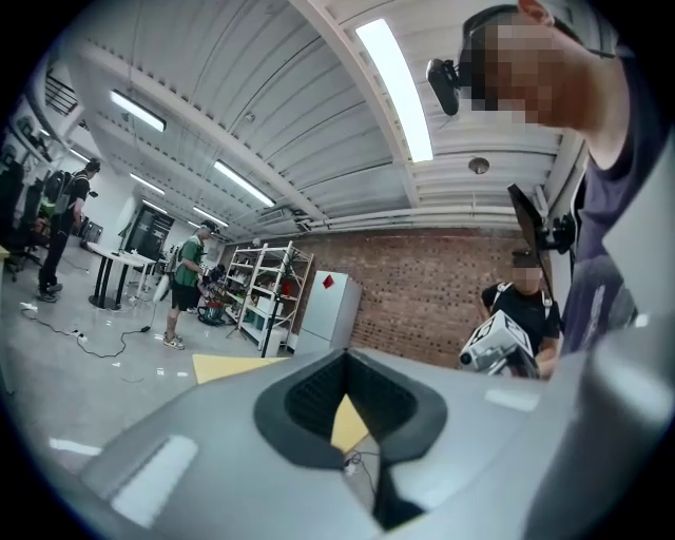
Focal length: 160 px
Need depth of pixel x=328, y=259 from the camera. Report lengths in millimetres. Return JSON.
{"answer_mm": 3071}
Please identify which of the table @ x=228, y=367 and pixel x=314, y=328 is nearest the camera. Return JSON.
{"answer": "table @ x=228, y=367"}
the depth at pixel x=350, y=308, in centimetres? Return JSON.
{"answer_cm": 213.6}
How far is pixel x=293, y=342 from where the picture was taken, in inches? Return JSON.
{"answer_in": 109.4}
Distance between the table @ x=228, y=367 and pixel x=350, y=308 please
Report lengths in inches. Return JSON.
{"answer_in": 68.3}
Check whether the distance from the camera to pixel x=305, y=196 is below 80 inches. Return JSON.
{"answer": false}
